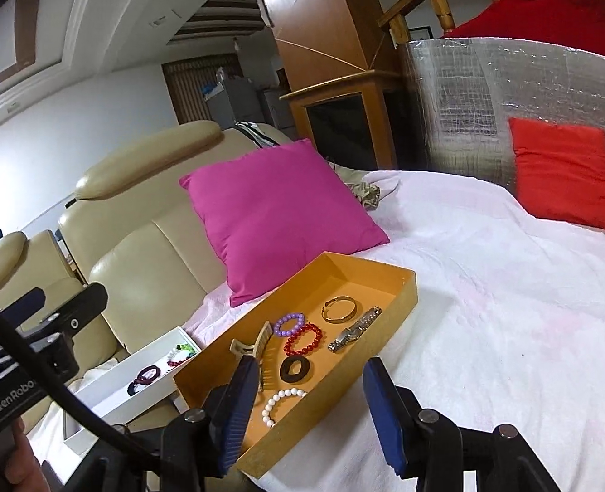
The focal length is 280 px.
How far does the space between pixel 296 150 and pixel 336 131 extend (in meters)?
0.45

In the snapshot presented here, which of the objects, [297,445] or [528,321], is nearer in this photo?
[297,445]

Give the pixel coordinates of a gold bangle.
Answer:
[340,309]

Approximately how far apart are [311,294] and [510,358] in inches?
14.47

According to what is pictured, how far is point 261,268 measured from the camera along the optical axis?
565 millimetres

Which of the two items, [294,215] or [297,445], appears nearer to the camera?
[297,445]

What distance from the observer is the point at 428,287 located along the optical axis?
0.45 meters

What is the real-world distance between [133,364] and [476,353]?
2.016 feet

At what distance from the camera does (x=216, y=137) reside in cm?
88.7

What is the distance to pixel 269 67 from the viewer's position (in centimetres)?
504.1

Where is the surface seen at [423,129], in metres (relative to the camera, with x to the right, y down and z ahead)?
(0.493, -0.503, 1.021)

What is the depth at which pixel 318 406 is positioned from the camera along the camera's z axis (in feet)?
0.94

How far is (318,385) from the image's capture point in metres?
0.28

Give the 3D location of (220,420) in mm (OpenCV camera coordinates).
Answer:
(-28, 56, 76)

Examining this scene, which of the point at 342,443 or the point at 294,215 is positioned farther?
the point at 294,215

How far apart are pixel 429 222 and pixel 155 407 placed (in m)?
0.74

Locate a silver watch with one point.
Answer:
(355, 330)

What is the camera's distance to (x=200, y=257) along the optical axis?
2.067 feet

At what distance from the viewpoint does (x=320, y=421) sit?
293 millimetres
